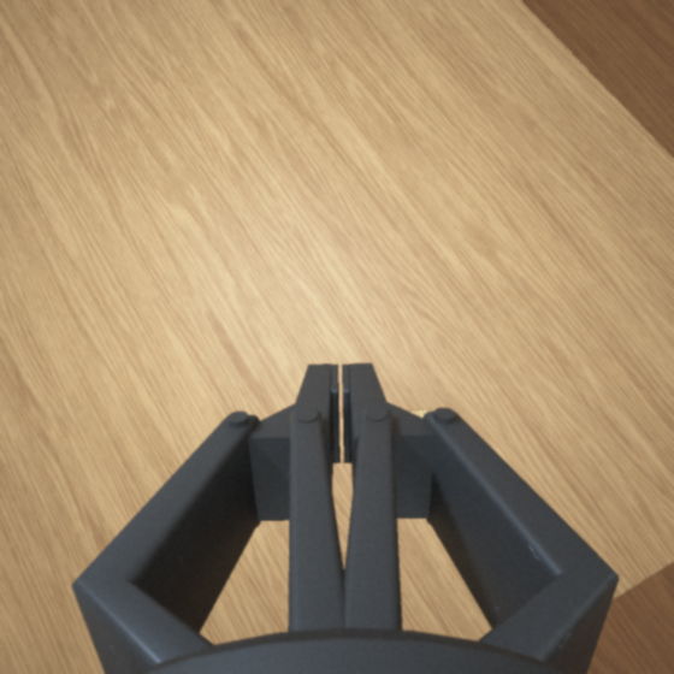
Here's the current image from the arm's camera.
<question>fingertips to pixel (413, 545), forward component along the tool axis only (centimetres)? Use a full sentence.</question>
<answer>The along-axis distance from the fingertips to pixel (413, 545) works out to 13.7 cm.</answer>
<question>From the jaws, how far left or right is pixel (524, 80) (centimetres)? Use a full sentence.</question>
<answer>Compared with the fingertips, pixel (524, 80) sits off to the side by 16.7 cm right.</answer>
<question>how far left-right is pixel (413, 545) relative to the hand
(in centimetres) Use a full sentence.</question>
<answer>The side offset from the fingertips to pixel (413, 545) works out to 6.1 cm right.</answer>
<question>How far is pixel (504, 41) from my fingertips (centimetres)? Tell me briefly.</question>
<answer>Distance from the fingertips to pixel (504, 41): 41.4 cm.</answer>
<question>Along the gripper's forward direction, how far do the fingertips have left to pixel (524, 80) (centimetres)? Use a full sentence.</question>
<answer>For the fingertips to be even with pixel (524, 80), the arm must advance 32.3 cm.</answer>
